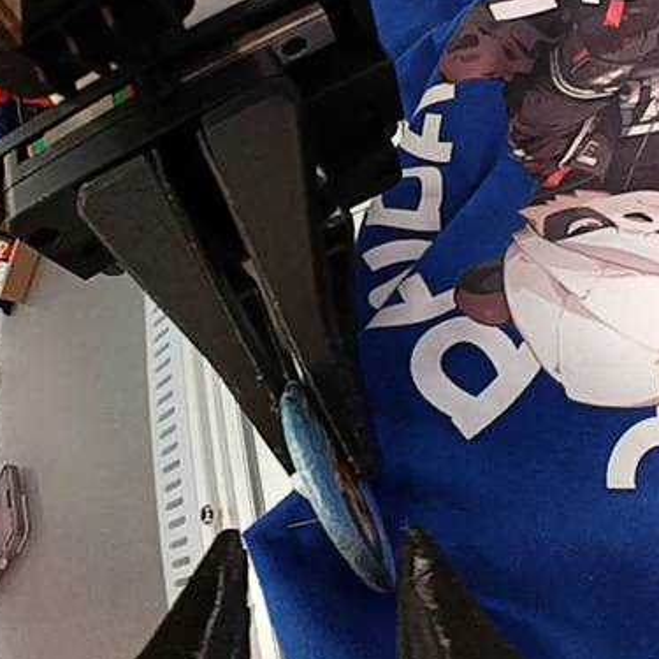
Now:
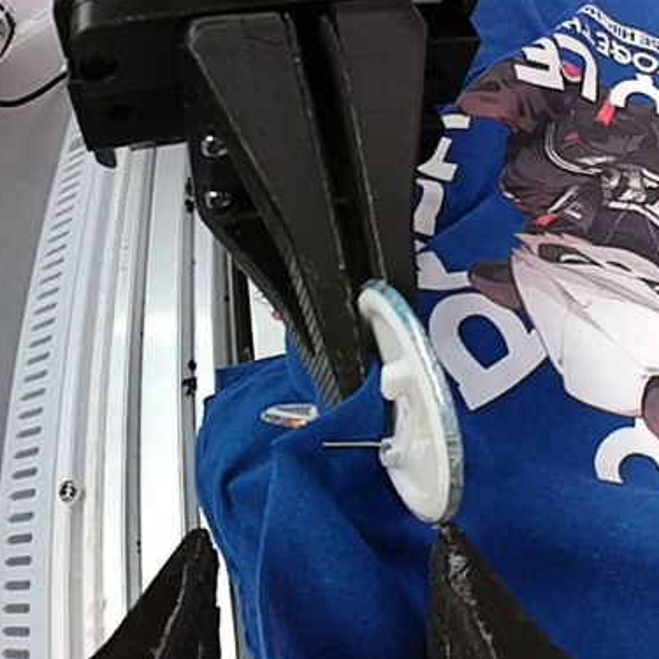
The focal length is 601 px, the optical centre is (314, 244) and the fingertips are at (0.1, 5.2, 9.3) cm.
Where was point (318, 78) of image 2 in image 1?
[204, 197]
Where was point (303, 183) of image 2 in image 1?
[205, 314]
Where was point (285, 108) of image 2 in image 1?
[172, 247]
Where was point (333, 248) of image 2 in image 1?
[247, 363]
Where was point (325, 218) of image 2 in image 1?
[234, 339]
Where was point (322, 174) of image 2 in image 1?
[220, 299]
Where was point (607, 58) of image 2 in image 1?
out of view
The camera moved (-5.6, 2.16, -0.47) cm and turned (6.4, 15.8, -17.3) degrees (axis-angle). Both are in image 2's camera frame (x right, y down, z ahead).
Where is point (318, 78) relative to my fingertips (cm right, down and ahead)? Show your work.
Match in image 1: (204, 197)
Lens distortion: small
With the camera's turn undone = (204, 197) rotated by (-6.4, -15.8, 17.3) degrees = (33, 203)
Shift in x = 33 - 318 = -285 px
Pixels from centre = 33 - 314 = -281 px
Depth = (focal length × move right - pixels from centre × move ahead) / shift = (601 × (-5.6) - (-281) × (-0.47)) / (-285) = (-3365.6 - 132.07) / (-285) = -3497.67 / (-285) = 12.3 cm
Right of the camera = (x - centre x) × depth / focal length = (318 - 314) × 12.3 / 601 = 0.1 cm
Down from the camera = (y - centre y) × depth / focal length = (78 - 244) × 12.3 / 601 = -3.4 cm
From the fingertips = (right, down, depth) - fingertips = (0.1, -3.4, 12.3) - (0.1, 5.2, 9.3) = (0.0, -8.6, 3.0) cm
Between the fingers? no
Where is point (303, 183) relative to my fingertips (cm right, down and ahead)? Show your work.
Match in image 1: (205, 314)
Lens distortion: small
With the camera's turn undone = (205, 314) rotated by (-6.4, -15.8, 17.3) degrees = (-11, 326)
Shift in x = -11 - 303 = -314 px
Pixels from centre = -11 - 314 = -325 px
Depth = (focal length × move right - pixels from centre × move ahead) / shift = (601 × (-5.6) - (-325) × (-0.47)) / (-314) = (-3365.6 - 152.75) / (-314) = -3518.35 / (-314) = 11.2 cm
Right of the camera = (x - centre x) × depth / focal length = (303 - 314) × 11.2 / 601 = -0.2 cm
Down from the camera = (y - centre y) × depth / focal length = (183 - 244) × 11.2 / 601 = -1.1 cm
From the fingertips = (right, down, depth) - fingertips = (-0.2, -1.1, 11.2) - (0.1, 5.2, 9.3) = (-0.3, -6.3, 1.9) cm
Between the fingers? no
